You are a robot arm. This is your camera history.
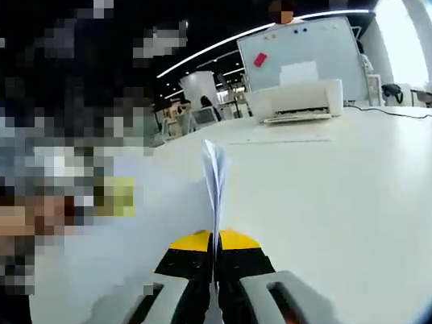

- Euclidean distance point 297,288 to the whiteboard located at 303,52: 1258mm
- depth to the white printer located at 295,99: 595mm
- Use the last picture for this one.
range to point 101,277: 108mm
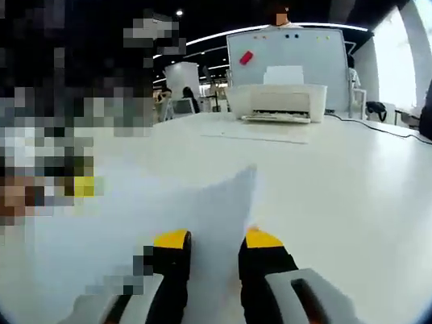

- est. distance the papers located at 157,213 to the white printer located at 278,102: 626mm
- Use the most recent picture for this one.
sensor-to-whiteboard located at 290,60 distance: 923mm
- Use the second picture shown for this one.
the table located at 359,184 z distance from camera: 163mm
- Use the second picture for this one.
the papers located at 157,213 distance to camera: 165mm
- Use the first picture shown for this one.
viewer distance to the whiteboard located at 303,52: 857mm
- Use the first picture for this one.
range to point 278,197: 193mm
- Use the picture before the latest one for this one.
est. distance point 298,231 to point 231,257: 89mm
